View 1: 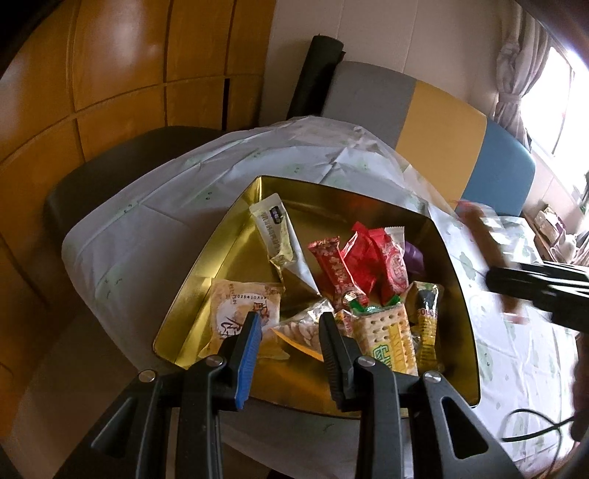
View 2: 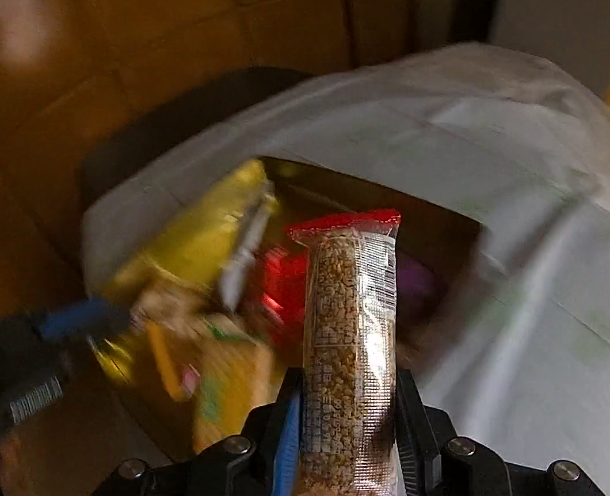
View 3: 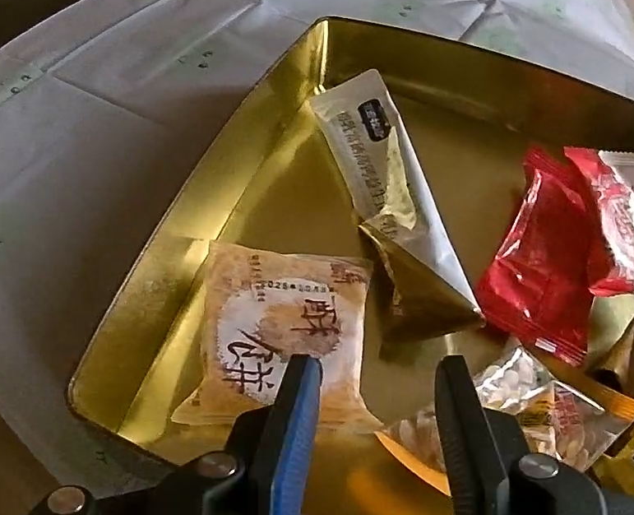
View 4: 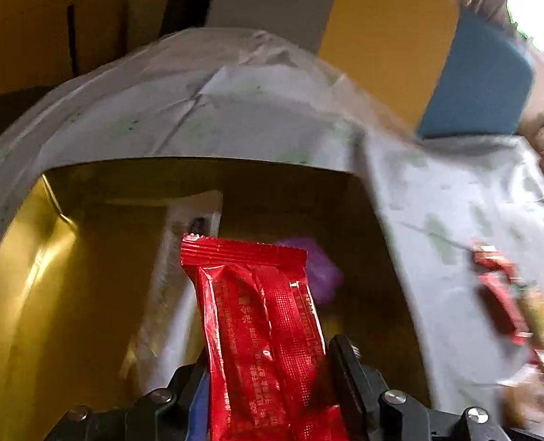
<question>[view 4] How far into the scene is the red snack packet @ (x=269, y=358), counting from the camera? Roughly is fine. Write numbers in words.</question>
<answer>nine centimetres</answer>
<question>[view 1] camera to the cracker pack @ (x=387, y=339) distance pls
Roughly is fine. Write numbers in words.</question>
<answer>sixteen centimetres</answer>
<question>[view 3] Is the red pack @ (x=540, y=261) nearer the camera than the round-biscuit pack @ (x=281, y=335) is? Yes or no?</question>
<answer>no</answer>
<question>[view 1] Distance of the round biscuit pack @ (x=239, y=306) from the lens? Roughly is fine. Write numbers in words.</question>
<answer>nineteen centimetres</answer>
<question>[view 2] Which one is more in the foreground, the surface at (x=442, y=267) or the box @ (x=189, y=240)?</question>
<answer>the surface at (x=442, y=267)</answer>
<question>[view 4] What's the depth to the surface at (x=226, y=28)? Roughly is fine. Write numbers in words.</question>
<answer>seventy-four centimetres</answer>
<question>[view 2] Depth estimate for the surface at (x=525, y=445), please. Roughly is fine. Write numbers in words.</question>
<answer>eighteen centimetres</answer>
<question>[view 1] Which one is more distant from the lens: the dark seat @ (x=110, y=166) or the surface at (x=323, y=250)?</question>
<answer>the dark seat @ (x=110, y=166)</answer>
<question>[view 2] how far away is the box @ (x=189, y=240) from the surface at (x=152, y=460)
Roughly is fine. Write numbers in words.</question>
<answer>twenty-two centimetres</answer>
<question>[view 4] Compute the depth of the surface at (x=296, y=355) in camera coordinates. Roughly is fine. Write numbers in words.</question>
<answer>nine centimetres</answer>
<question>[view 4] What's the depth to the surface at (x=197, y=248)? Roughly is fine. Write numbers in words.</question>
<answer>twelve centimetres</answer>
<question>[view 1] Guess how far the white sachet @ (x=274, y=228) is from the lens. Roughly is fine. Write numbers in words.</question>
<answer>twenty-eight centimetres</answer>
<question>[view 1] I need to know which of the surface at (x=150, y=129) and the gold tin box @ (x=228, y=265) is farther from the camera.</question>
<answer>the surface at (x=150, y=129)</answer>
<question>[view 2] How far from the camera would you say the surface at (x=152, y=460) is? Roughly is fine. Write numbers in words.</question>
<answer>twenty-three centimetres</answer>
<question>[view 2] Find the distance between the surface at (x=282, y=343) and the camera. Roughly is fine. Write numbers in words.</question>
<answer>twenty-six centimetres</answer>
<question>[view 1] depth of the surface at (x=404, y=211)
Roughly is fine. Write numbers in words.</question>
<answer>thirty centimetres</answer>
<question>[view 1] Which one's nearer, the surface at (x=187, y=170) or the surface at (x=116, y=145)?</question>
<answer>the surface at (x=187, y=170)</answer>
